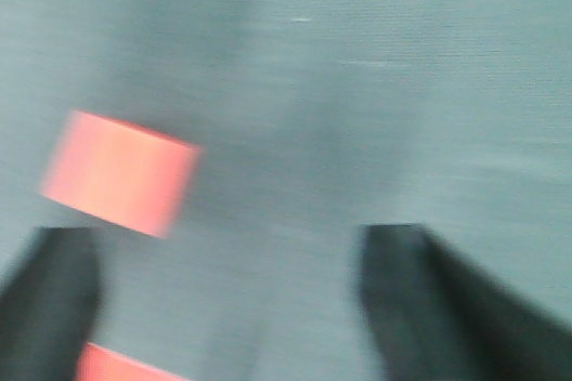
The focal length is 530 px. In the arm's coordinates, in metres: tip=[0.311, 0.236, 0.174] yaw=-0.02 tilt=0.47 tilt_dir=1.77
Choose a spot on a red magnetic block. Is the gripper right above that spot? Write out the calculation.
Red magnetic block: pixel (120, 171)
Spot straight below the gripper: (247, 210)
Offset right in the picture: about -0.044 m
Offset up in the picture: about 0.016 m
Picture right, in the arm's axes = (cos(yaw), sin(yaw)) = (cos(-0.02), sin(-0.02)) = (1.000, -0.020)
Picture up, in the arm's axes = (-sin(yaw), cos(yaw)) = (0.020, 1.000)
Move = offset right * picture right + offset up * picture up = -0.044 * (1.000, -0.020) + 0.016 * (0.020, 1.000) = (-0.044, 0.017) m
Goal = tip + move = (0.311, 0.236) + (-0.044, 0.017) = (0.267, 0.253) m
Distance to move = sqrt((-0.044)^2 + 0.017^2) = 0.047 m
Lined up (within 0.02 m)? 0.047 >= 0.02, so no
